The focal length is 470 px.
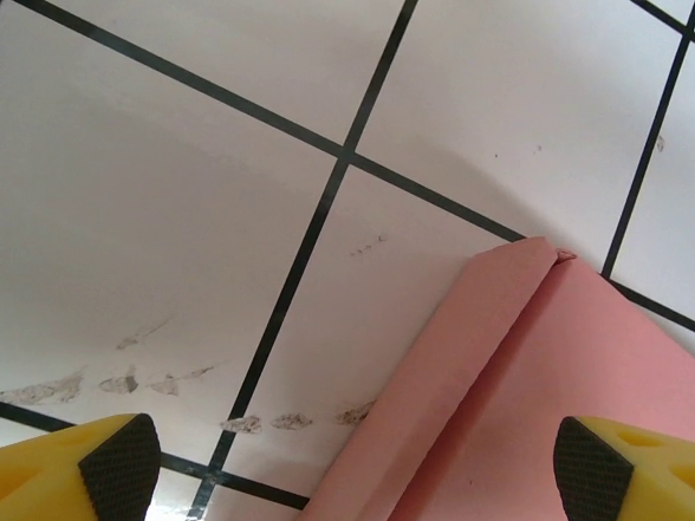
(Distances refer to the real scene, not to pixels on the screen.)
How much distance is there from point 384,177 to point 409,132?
0.055 ft

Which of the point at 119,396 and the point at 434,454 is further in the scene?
the point at 119,396

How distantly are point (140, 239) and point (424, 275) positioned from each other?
0.275 ft

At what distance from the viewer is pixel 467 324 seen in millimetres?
120

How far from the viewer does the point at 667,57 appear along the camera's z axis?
6.71 inches

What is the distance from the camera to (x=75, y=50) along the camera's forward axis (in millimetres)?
126

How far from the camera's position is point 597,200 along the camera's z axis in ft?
0.531

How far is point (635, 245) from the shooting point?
16.5 centimetres

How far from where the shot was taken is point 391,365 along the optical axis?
143mm

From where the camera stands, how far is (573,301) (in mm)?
110

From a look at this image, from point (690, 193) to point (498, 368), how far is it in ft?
0.405

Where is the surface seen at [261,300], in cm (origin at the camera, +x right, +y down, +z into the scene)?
(-2.5, 1.2, 13.5)

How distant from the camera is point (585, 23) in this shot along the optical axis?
0.163 m

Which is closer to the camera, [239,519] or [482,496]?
[482,496]

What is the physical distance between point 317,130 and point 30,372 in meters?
0.102

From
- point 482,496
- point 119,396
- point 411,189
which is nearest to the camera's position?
point 482,496

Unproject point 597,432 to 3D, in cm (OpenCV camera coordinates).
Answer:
(4.3, 3.0, 8.0)

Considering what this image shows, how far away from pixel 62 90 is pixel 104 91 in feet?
0.034

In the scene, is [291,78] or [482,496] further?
[291,78]

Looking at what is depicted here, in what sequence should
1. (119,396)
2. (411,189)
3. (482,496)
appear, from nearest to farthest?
(482,496), (119,396), (411,189)

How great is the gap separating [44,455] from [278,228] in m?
0.080

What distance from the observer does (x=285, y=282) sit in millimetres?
136

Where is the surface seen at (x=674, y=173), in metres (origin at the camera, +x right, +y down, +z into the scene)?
(0.120, -0.032, 0.170)
